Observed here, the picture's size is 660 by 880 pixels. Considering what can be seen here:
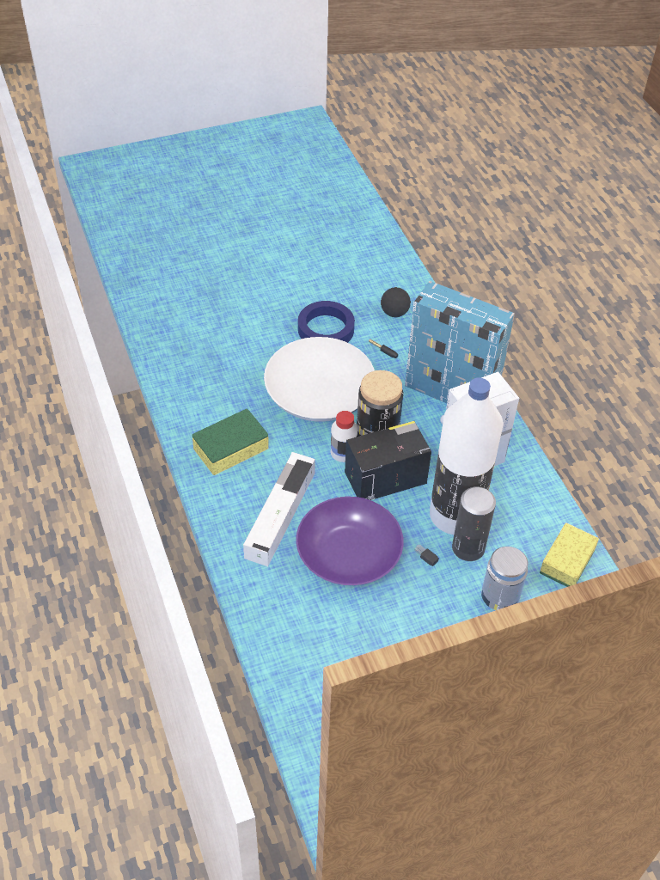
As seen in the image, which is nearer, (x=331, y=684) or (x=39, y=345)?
(x=331, y=684)

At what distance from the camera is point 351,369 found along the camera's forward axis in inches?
78.82

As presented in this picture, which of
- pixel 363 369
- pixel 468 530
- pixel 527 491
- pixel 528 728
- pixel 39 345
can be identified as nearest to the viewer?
pixel 528 728

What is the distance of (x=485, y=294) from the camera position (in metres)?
3.311

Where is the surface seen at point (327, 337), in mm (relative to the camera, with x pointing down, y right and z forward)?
(-189, -4, 2045)

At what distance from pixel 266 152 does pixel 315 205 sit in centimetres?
21.2

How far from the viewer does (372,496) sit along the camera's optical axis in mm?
1830

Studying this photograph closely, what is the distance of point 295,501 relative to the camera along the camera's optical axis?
1794 millimetres

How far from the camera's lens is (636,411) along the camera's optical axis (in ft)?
9.927

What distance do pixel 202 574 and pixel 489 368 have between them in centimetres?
107.8

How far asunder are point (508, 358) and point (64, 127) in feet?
4.569

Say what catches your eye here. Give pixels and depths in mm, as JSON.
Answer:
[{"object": "sponge", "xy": [569, 555], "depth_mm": 1735}, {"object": "plug", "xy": [385, 349], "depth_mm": 2045}]

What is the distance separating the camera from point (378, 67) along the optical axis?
13.382 ft

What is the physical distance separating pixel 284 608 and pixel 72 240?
1.262 m

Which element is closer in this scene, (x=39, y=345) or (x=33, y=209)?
(x=33, y=209)

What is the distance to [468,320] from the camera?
1816 mm

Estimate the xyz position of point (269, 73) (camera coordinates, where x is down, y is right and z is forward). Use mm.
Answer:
(-809, -134, 2448)

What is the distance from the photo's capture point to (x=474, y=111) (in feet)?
12.841
